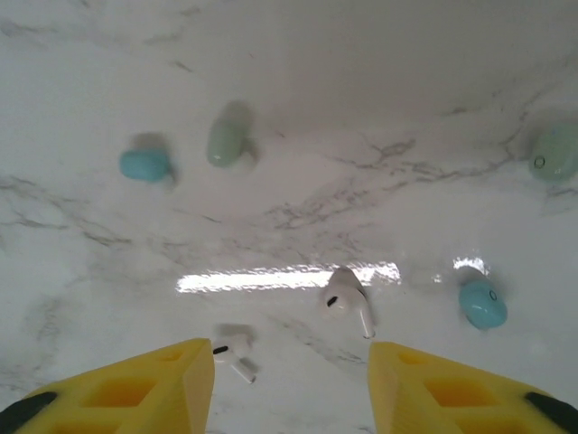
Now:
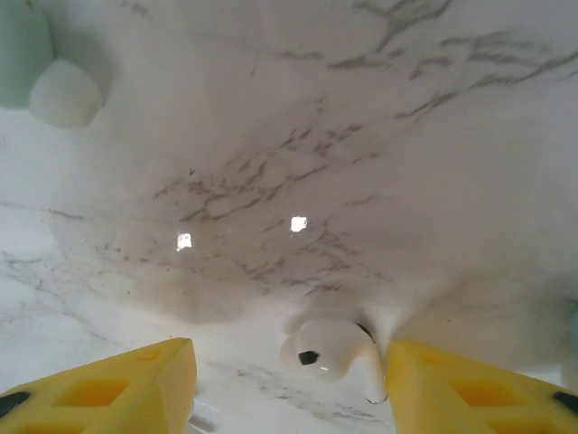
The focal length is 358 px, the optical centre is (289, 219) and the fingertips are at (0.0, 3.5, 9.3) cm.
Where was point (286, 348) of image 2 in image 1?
[317, 308]
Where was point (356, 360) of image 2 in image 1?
[356, 309]
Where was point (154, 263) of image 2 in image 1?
[253, 250]
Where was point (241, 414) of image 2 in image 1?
[279, 358]
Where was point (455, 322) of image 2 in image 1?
[408, 294]
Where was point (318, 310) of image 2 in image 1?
[336, 281]
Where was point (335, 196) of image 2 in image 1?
[353, 222]
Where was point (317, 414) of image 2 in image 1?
[327, 357]
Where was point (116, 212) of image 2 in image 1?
[241, 220]
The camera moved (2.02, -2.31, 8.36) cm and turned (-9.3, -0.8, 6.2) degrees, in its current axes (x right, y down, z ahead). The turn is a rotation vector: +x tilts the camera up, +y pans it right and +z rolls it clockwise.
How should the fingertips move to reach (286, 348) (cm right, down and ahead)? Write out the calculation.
Same point in image 1: (317, 308)
Lens distortion: small
Without the rotation = (317, 308) rotated by (9.3, 0.8, -6.2) degrees = (327, 245)
Parallax in y = 245 − 348 = -103 px
Pixels from centre = 245 − 219 = 26 px
Depth = (focal length × move down − pixels from centre × move ahead) ÷ parallax = (358 × (-2.31) − 26 × 8.36) ÷ (-103) = (-826.98 − 217.36) ÷ (-103) = -1044.34 ÷ (-103) = 10.1 cm
Right of the camera = (x − centre x) × depth ÷ focal length = (286 − 289) × 10.1 ÷ 358 = -0.1 cm
Down from the camera = (y − centre y) × depth ÷ focal length = (348 − 219) × 10.1 ÷ 358 = 3.6 cm
From the fingertips = (right, down, depth) − fingertips = (-0.1, 3.6, 10.1) − (0.0, 3.5, 9.3) = (-0.1, 0.1, 0.8) cm
Would the fingertips close on that exact spot? maybe
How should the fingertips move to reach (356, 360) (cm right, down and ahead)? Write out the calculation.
Same point in image 1: (356, 309)
Lens distortion: small
Without the rotation = (356, 309) rotated by (9.3, 0.8, -6.2) degrees = (365, 242)
Parallax in y = 242 − 360 = -118 px
Pixels from centre = 242 − 219 = 23 px
Depth = (focal length × move down − pixels from centre × move ahead) ÷ parallax = (358 × (-2.31) − 23 × 8.36) ÷ (-118) = (-826.98 − 192.28) ÷ (-118) = -1019.26 ÷ (-118) = 8.6 cm
Right of the camera = (x − centre x) × depth ÷ focal length = (356 − 289) × 8.6 ÷ 358 = 1.6 cm
Down from the camera = (y − centre y) × depth ÷ focal length = (360 − 219) × 8.6 ÷ 358 = 3.4 cm
From the fingertips = (right, down, depth) − fingertips = (1.6, 3.4, 8.6) − (0.0, 3.5, 9.3) = (1.6, -0.1, -0.7) cm
Would the fingertips close on that exact spot? yes
